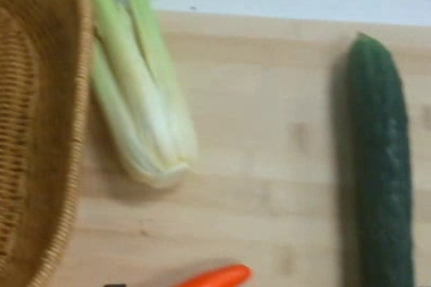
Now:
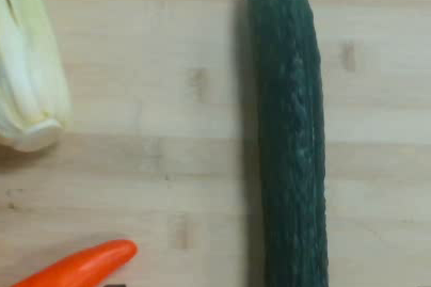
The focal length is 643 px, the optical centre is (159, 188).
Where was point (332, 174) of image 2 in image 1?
[419, 218]
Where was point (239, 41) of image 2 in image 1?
[334, 101]
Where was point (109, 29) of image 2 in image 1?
[224, 88]
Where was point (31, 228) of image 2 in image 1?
[160, 252]
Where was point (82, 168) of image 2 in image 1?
[202, 203]
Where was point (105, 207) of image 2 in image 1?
[221, 237]
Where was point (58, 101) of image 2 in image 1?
[189, 148]
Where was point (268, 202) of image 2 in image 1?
[364, 238]
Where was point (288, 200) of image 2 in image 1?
[383, 237]
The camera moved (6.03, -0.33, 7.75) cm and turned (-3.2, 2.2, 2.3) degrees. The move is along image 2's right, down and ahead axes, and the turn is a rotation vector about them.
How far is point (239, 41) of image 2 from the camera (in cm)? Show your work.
In image 1: (334, 101)
Lens distortion: small
With the camera's turn undone = (334, 101) rotated by (3.2, -2.2, -2.3) degrees = (305, 59)
Parallax in x = 305 - 239 = 66 px
Pixels from centre = 305 - 159 = 146 px
Depth = (focal length · move right - pixels from centre · move ahead) / parallax = (643 · 6.03 - 146 · 7.75) / 66 = (3877.29 - 1131.5) / 66 = 2745.79 / 66 = 41.6 cm
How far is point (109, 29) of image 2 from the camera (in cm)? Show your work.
In image 1: (224, 88)
Lens distortion: small
With the camera's turn undone = (224, 88) rotated by (3.2, -2.2, -2.3) degrees = (195, 49)
Parallax in x = 195 - 109 = 86 px
Pixels from centre = 195 - 159 = 36 px
Depth = (focal length · move right - pixels from centre · move ahead) / parallax = (643 · 6.03 - 36 · 7.75) / 86 = (3877.29 - 279) / 86 = 3598.29 / 86 = 41.8 cm
